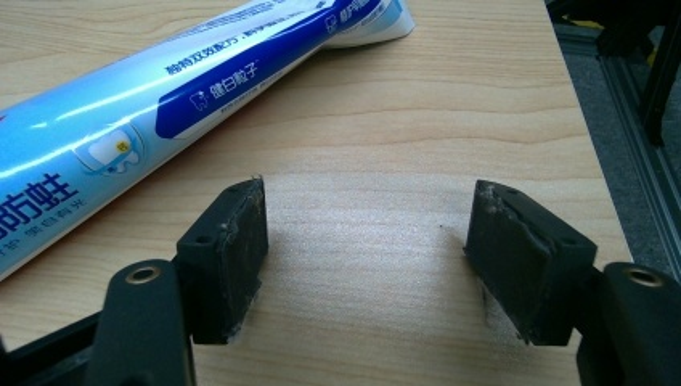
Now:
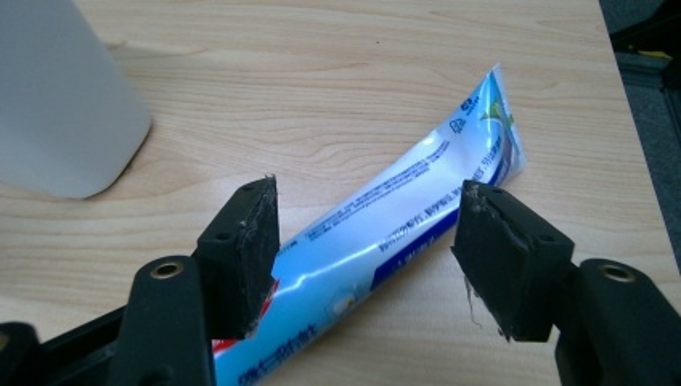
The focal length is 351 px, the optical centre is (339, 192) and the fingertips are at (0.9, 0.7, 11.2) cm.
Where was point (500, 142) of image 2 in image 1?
out of view
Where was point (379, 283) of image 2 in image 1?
[184, 128]
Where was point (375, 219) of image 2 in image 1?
[174, 50]
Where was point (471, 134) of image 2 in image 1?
out of view
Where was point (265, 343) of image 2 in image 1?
out of view
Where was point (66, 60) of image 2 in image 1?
out of view
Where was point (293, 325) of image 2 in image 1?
[14, 174]
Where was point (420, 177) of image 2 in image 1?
[256, 15]
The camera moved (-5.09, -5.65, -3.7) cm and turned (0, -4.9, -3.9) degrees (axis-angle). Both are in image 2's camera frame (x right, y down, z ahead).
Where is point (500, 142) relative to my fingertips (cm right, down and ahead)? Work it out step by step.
In image 1: out of view, so can't triangulate
Depth by eye ≈ 15.6 cm
Right of the camera = (x − centre x) × depth / focal length = (500 − 339) × 15.6 / 351 = 7.2 cm
Down from the camera = (y − centre y) × depth / focal length = (142 − 192) × 15.6 / 351 = -2.2 cm
Offset = (right, down, depth) − fingertips = (7.2, -2.2, 15.6) − (0.9, 0.7, 11.2) = (6.3, -2.9, 4.4) cm
Between the fingers? no
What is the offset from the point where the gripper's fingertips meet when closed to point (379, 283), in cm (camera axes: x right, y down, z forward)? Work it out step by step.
In image 1: (184, 128)
Lens distortion: small
With the camera's turn undone = (184, 128) rotated by (0, 4.9, 3.9) degrees = (223, 121)
Disparity in y = 121 − 283 = -162 px
Pixels from centre = 121 − 192 = -71 px
Depth = (focal length × move down − pixels from centre × move ahead) / disparity = (351 × (-5.65) − (-71) × (-3.7)) / (-162) = (-1983.15 − 262.7) / (-162) = -2245.85 / (-162) = 13.9 cm
Right of the camera = (x − centre x) × depth / focal length = (379 − 339) × 13.9 / 351 = 1.6 cm
Down from the camera = (y − centre y) × depth / focal length = (283 − 192) × 13.9 / 351 = 3.6 cm
Offset = (right, down, depth) − fingertips = (1.6, 3.6, 13.9) − (0.9, 0.7, 11.2) = (0.7, 2.9, 2.7) cm
Between the fingers? no
